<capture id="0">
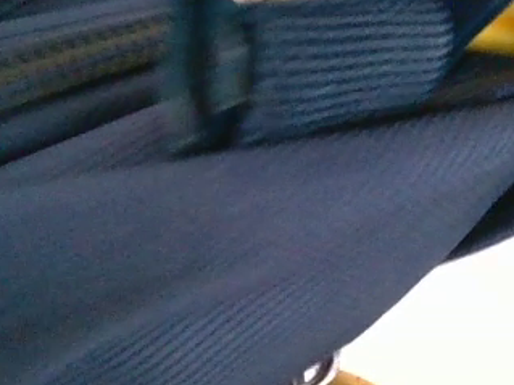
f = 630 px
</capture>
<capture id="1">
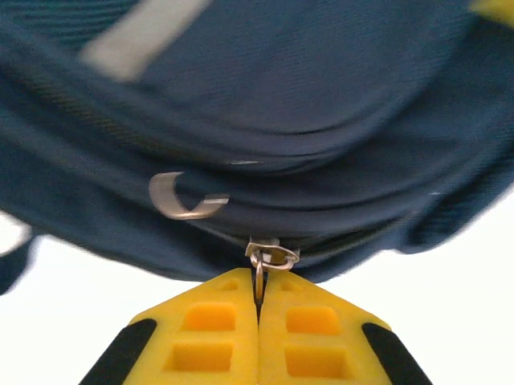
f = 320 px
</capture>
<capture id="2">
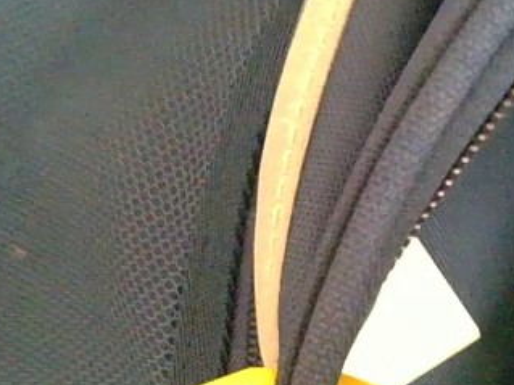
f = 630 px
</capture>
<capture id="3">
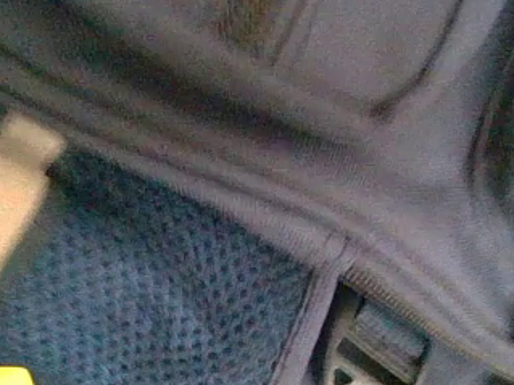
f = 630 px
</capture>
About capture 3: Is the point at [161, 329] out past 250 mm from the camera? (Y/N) N
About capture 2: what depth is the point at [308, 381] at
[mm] 71 mm
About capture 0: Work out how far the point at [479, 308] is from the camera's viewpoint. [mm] 242 mm
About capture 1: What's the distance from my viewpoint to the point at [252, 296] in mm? 74 mm
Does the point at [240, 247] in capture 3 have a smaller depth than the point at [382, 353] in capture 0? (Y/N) Y
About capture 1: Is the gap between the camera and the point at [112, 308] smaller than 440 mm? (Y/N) Y
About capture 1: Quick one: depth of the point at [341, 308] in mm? 69 mm
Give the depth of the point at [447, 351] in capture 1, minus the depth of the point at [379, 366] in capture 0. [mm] 42 mm
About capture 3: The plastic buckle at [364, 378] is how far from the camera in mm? 160 mm
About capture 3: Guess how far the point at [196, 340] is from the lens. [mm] 125 mm
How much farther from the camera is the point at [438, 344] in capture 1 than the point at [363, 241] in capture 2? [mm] 186 mm
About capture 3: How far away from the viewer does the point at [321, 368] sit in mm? 153 mm
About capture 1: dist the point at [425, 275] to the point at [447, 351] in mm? 78 mm
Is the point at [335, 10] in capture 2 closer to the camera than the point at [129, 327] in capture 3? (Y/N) Y
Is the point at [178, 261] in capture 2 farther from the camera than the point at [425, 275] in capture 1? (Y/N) N
